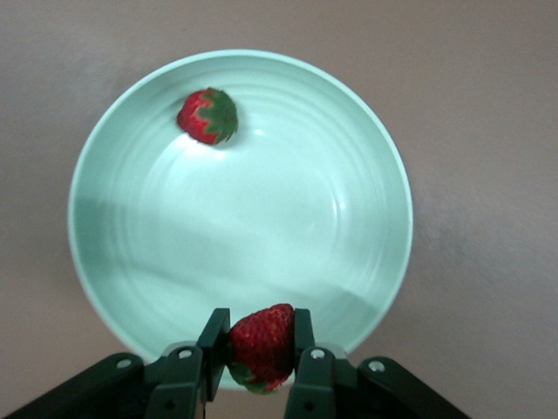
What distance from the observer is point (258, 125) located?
0.682 ft

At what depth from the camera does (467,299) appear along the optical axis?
230 millimetres

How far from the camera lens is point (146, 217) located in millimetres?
215

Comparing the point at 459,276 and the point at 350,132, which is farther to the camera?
the point at 459,276

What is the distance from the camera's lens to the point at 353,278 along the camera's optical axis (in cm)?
21.6

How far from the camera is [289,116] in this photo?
0.674 ft

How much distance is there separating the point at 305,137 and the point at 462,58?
109mm

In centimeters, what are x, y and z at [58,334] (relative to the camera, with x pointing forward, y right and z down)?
(23.0, -15.3, 8.3)

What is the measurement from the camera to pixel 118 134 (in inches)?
7.65

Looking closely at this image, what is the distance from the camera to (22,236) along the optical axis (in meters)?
0.220

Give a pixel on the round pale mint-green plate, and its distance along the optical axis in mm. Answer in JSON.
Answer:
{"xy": [367, 157], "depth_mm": 203}

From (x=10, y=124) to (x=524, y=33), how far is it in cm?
32.3

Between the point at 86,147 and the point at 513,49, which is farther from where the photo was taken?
the point at 513,49

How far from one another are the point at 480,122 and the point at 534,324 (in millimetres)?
145

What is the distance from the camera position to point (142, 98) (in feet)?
0.617

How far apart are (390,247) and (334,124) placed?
82 mm

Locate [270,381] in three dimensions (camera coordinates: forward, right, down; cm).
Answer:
(13.6, -0.4, 6.8)
